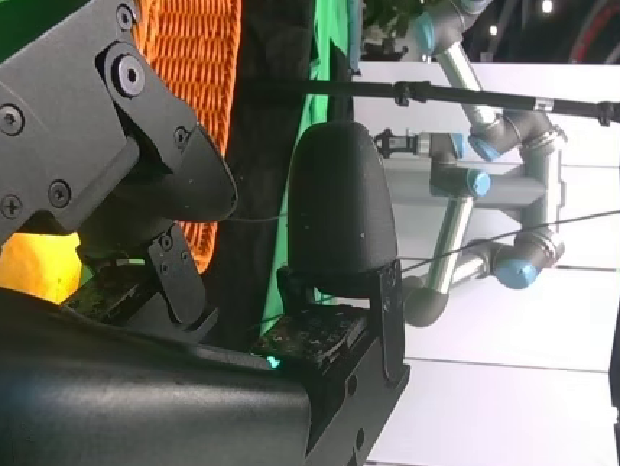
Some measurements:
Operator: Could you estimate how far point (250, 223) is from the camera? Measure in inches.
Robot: approximately 37.5 in
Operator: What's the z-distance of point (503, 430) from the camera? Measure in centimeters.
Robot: approximately 195.6 cm
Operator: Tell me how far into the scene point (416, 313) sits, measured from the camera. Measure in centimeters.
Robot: approximately 155.9 cm
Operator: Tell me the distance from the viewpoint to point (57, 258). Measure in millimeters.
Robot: approximately 369 mm
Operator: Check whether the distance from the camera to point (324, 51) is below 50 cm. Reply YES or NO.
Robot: NO
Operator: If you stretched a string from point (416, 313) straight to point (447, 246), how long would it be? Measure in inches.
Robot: approximately 8.0 in
